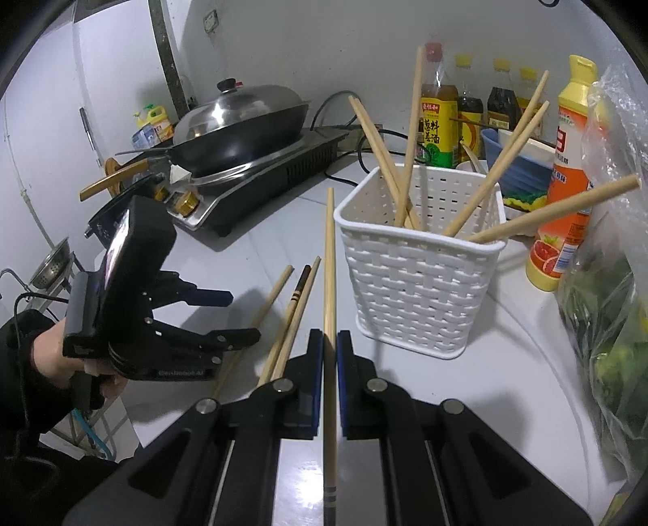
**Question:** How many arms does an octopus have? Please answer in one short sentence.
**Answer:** An octopus has eight arms.

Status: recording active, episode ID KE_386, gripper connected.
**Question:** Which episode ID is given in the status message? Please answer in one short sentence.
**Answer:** The episode ID is KE_386.

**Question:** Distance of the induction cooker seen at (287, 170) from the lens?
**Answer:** 16.9 in or so.

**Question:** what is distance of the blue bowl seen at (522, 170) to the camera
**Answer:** Depth: 7.9 in.

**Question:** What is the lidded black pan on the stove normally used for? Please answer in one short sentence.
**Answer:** It is normally used for cooking food.

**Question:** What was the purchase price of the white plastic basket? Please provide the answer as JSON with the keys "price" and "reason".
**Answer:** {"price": null, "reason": "The purchase price cannot be determined from the photo."}

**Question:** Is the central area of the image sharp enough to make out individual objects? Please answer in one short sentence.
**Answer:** Yes, the objects in the central area are clear enough to be made out individually.

